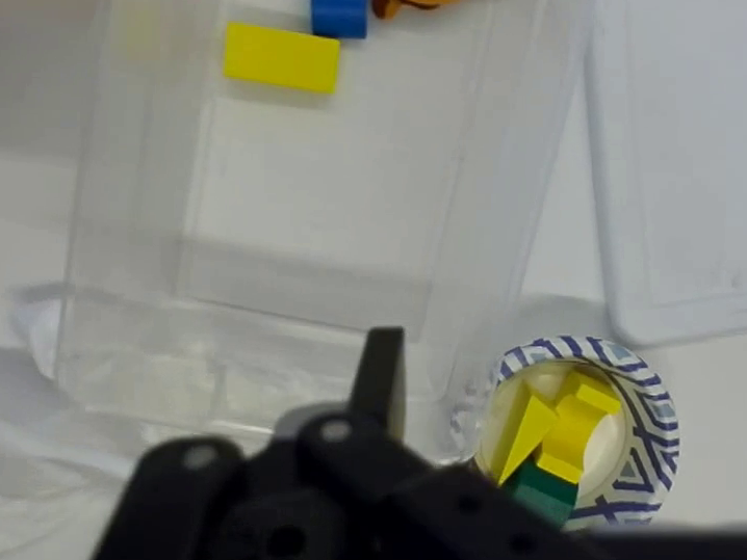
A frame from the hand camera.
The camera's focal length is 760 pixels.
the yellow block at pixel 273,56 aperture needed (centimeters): 2.8
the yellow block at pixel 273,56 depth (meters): 0.402
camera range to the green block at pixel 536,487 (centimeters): 45.3
